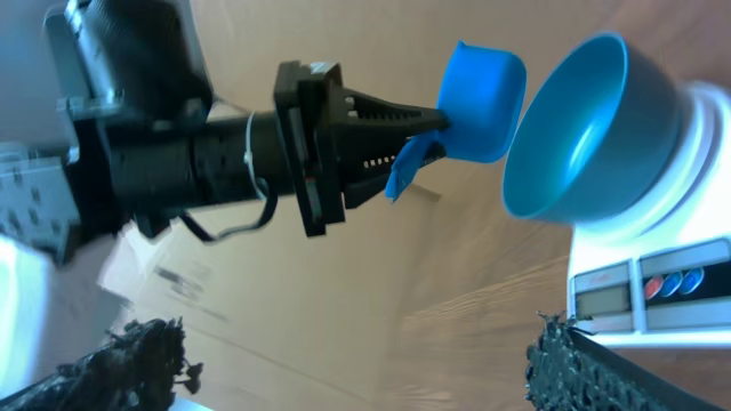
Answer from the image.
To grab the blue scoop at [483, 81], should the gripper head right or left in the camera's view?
Right
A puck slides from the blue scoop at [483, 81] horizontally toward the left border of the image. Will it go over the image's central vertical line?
Yes
